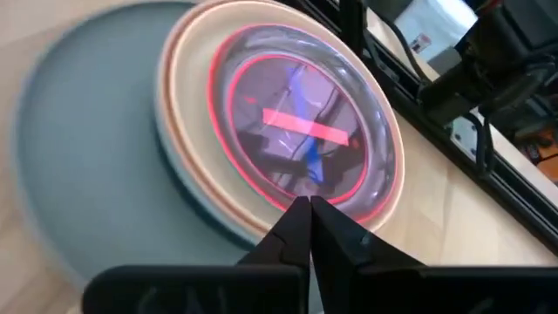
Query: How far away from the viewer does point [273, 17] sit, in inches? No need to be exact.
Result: Maybe 8 inches.
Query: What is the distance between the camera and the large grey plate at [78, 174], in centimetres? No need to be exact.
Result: 14 centimetres, roughly.
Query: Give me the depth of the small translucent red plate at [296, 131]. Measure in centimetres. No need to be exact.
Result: Roughly 18 centimetres from the viewpoint.
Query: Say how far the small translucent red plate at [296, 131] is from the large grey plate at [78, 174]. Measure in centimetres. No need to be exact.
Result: They're about 12 centimetres apart.
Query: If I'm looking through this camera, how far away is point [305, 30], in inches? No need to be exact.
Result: 8 inches, roughly.
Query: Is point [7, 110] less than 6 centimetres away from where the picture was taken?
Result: no
